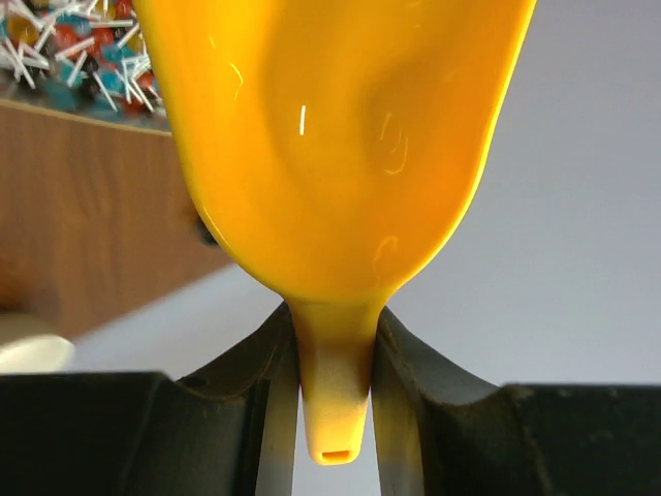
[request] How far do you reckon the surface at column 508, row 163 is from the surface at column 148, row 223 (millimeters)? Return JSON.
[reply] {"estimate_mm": 484}
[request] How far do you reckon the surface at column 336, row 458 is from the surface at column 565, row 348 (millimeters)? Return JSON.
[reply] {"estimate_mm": 566}
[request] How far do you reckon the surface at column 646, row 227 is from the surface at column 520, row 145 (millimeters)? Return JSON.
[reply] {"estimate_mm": 180}
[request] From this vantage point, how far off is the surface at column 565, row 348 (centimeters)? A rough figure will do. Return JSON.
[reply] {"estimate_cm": 59}
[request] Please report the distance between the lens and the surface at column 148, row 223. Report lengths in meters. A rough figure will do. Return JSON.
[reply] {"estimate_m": 0.50}
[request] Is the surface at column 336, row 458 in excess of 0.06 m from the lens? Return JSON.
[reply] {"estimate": true}
